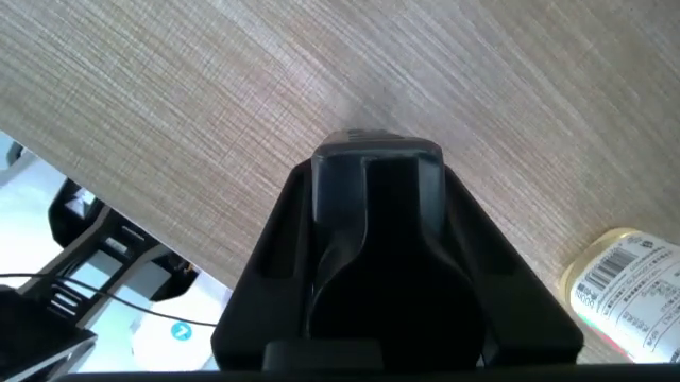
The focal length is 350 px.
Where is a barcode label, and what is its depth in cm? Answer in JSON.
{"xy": [611, 268], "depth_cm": 18.3}
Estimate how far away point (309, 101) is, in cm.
18.8
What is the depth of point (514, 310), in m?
0.07
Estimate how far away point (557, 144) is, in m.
0.20
